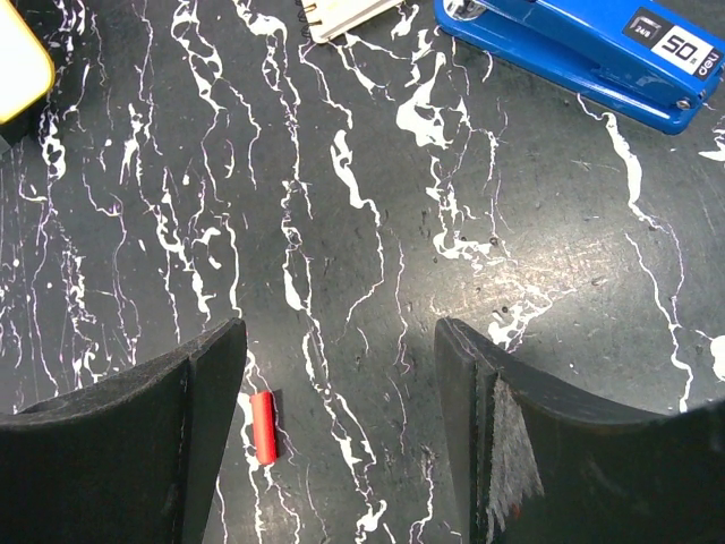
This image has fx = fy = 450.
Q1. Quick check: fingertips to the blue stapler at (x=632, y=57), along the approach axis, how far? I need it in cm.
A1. 10.9 centimeters

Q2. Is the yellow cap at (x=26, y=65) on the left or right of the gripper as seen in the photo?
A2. left

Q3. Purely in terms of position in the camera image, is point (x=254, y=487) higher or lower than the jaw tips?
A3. lower

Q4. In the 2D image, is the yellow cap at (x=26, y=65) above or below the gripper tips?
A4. above

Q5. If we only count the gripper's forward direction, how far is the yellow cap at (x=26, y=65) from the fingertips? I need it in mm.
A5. 265 millimeters

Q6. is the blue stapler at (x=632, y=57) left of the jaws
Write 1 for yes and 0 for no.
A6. 0

